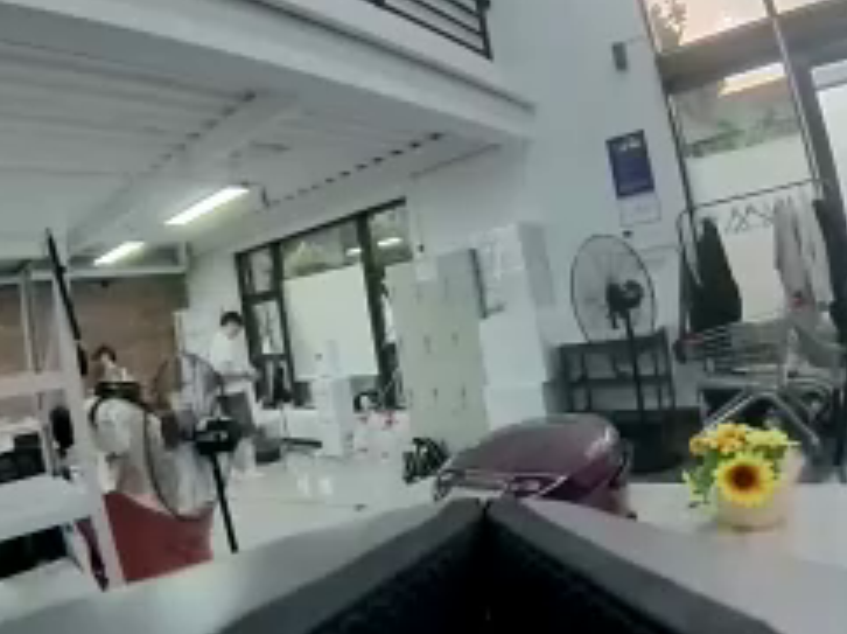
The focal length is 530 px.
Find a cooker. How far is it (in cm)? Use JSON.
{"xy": [537, 467], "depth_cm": 73.0}
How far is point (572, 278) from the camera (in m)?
3.873
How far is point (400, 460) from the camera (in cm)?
444.0
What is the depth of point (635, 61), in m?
3.807
